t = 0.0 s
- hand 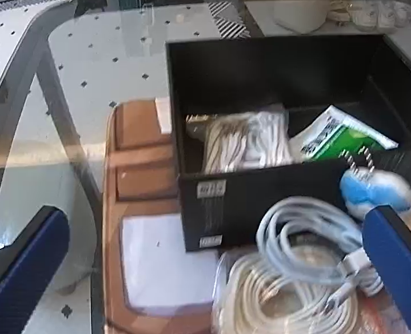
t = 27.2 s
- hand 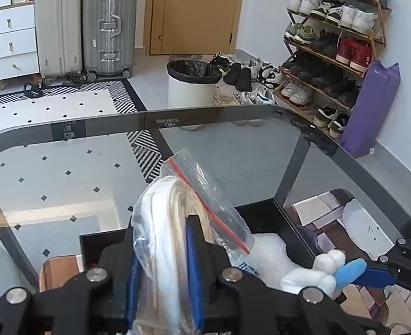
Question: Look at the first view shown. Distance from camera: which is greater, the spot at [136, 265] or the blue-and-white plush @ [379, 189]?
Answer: The spot at [136, 265], by depth.

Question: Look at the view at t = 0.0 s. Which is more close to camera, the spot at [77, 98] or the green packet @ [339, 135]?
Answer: Going with the green packet @ [339, 135].

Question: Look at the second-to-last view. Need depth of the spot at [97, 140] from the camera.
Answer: Roughly 27.5cm from the viewpoint.

